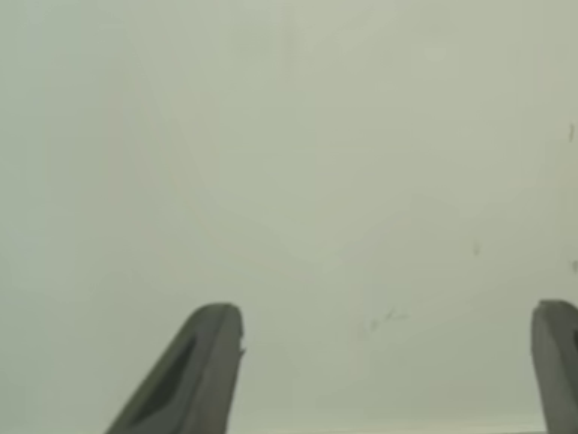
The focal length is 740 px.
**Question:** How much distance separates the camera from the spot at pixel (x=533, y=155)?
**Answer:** 61.4 cm

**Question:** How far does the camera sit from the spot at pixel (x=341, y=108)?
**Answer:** 64.0 cm

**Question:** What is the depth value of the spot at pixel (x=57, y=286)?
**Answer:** 76.4 cm

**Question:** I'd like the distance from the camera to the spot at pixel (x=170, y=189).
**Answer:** 70.2 cm

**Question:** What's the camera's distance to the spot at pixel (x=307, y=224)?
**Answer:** 68.4 cm

